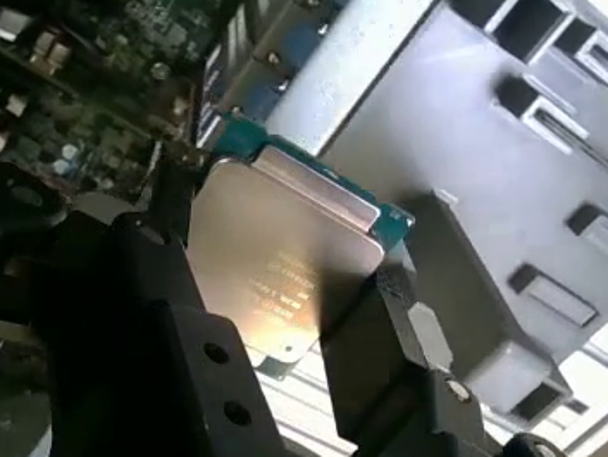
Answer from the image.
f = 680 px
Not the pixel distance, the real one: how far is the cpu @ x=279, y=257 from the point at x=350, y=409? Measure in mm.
33 mm
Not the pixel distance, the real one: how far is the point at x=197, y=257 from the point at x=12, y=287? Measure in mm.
43 mm
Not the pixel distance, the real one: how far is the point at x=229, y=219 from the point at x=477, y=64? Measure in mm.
254 mm
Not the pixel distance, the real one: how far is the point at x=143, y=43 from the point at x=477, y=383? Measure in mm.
207 mm
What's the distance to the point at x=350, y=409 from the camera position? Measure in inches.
5 in
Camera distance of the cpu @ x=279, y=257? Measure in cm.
14 cm
